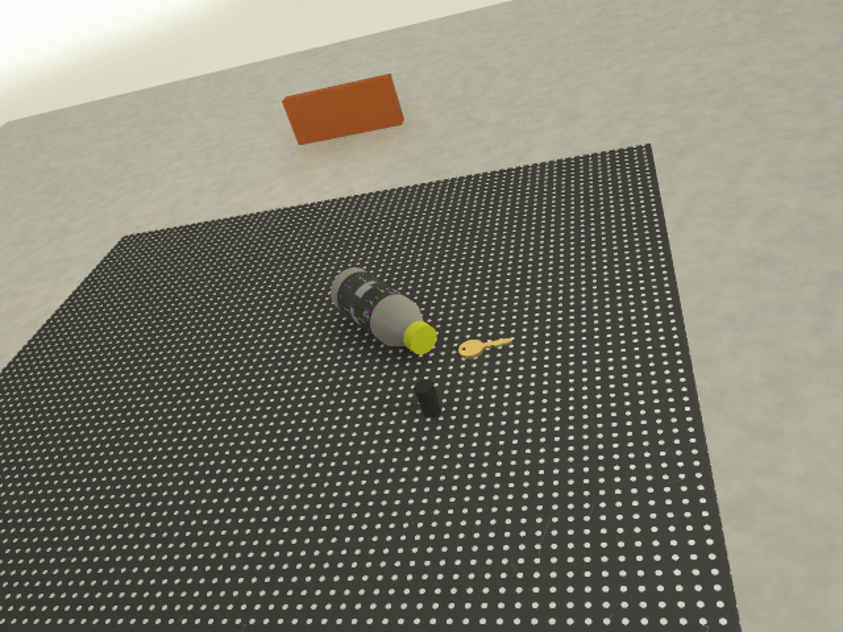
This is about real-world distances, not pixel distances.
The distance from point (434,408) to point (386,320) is 11.5 centimeters.
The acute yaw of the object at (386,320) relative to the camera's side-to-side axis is 56°.
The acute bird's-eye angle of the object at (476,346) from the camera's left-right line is 8°.
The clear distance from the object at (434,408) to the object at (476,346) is 6.4 centimeters.
